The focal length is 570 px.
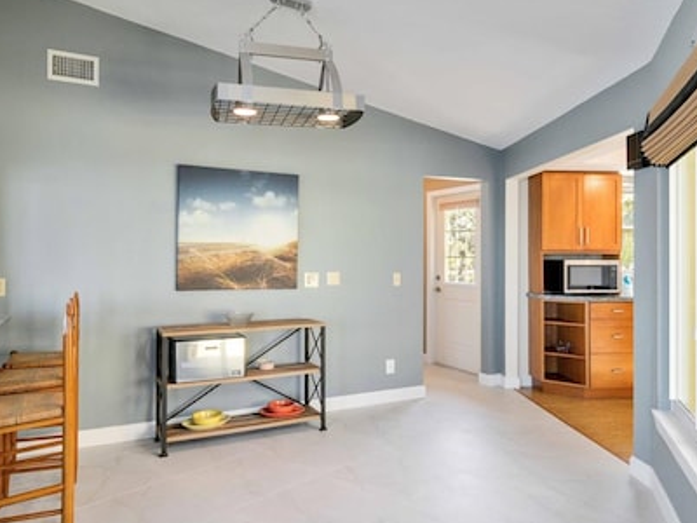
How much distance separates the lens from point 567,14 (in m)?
2.77

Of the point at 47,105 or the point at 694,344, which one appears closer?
the point at 694,344

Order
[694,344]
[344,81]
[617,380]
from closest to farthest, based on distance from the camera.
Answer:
[694,344] < [344,81] < [617,380]

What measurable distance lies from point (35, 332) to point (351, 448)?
2187 mm

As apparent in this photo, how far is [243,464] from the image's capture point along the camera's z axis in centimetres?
354

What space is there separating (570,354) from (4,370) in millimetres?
4637

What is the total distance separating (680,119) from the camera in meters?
2.11

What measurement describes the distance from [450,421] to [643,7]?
3075mm

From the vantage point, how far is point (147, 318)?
4068 millimetres

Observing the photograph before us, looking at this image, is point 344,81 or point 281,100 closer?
point 281,100

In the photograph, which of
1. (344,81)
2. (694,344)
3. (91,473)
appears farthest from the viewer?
(344,81)

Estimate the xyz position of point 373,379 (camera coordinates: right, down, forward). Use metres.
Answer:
(0.22, 1.02, 4.92)

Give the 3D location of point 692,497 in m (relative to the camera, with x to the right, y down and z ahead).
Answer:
(1.40, 0.96, 2.25)

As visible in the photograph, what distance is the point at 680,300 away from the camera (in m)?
2.71

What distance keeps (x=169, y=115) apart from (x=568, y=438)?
3.66 metres

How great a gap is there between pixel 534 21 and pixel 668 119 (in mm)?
987

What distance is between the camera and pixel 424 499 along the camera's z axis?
2.99 meters

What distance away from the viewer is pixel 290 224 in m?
4.51

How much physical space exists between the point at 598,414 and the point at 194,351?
10.9ft

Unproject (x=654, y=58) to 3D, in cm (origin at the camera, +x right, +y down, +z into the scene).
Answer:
(163, -108, 298)

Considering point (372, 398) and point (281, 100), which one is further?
point (372, 398)

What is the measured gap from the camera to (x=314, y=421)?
4.44 m

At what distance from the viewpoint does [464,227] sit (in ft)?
21.1
